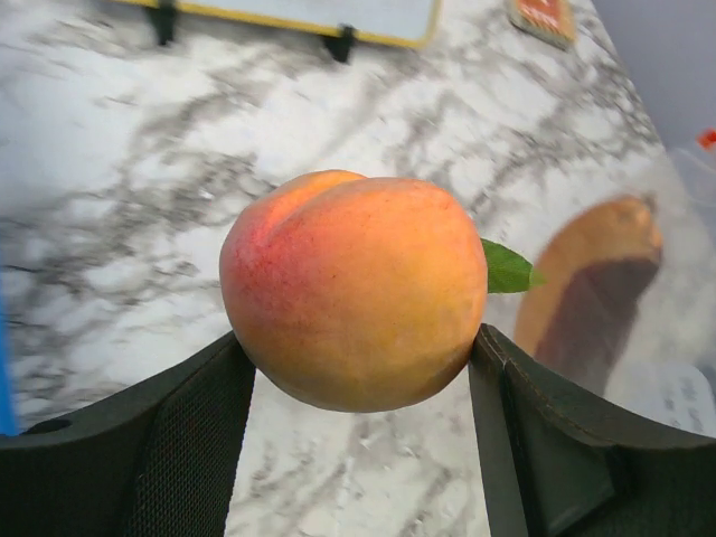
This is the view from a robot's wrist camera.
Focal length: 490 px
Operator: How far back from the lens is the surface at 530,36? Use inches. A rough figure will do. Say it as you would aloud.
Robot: Twenty-four inches.
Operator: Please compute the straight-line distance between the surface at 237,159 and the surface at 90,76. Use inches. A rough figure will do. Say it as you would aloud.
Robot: Four inches.
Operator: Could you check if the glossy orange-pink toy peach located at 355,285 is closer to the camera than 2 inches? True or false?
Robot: False.
